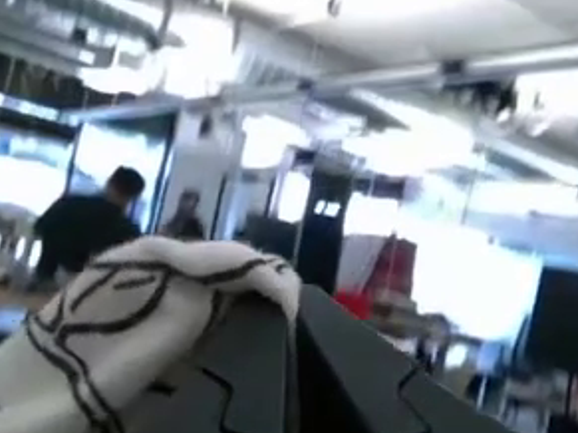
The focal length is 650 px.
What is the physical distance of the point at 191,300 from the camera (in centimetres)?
9.7

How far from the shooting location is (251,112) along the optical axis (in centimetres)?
497.4

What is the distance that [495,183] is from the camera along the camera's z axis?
4.960m

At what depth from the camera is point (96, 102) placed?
4.697 meters

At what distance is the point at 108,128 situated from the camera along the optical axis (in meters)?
4.700

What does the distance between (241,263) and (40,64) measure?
196.54 inches

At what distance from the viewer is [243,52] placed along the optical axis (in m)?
4.550

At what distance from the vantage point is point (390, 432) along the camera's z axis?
63 millimetres

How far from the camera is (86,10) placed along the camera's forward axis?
4.192 m

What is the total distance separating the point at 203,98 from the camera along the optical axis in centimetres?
484.0

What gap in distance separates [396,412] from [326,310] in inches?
1.20

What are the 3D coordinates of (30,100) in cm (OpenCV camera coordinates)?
(-188.5, -84.6, 452.6)

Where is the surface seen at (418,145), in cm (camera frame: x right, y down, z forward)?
(96.8, -54.0, 505.6)

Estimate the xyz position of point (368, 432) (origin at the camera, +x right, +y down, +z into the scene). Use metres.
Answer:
(0.008, 0.021, 0.065)
